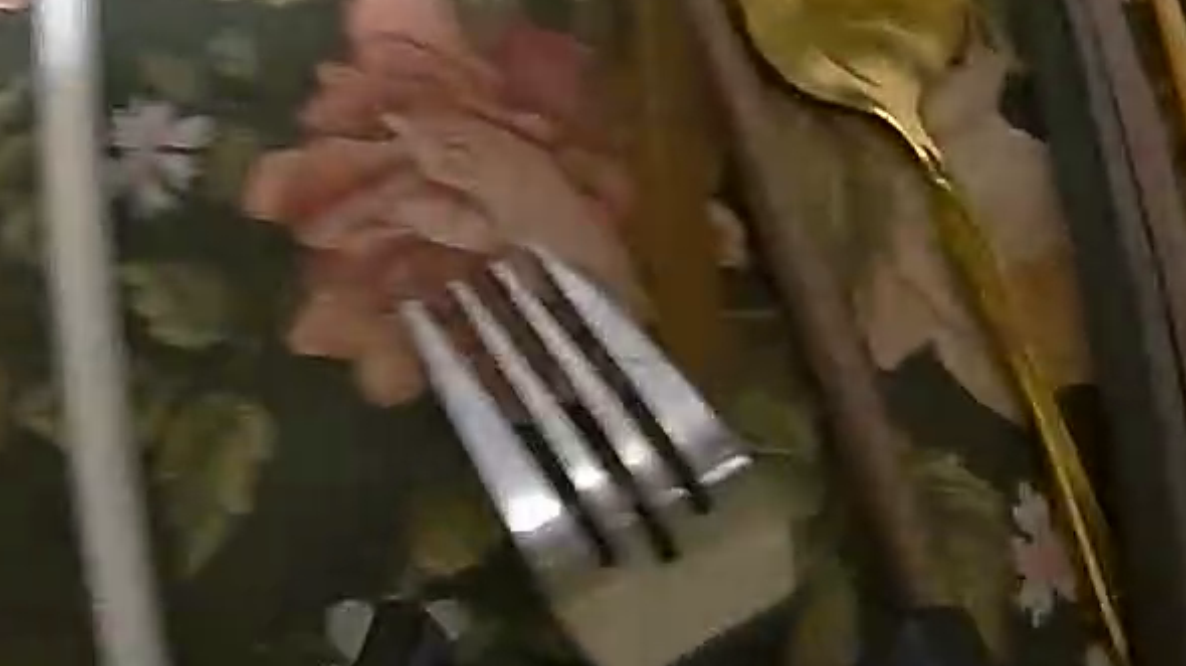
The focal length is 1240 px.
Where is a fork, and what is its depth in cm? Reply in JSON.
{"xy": [654, 528], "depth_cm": 12.5}
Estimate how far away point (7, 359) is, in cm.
12.6
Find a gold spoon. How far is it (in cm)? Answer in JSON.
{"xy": [855, 1], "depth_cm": 15.6}
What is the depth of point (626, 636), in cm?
12.5
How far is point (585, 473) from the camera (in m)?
0.126
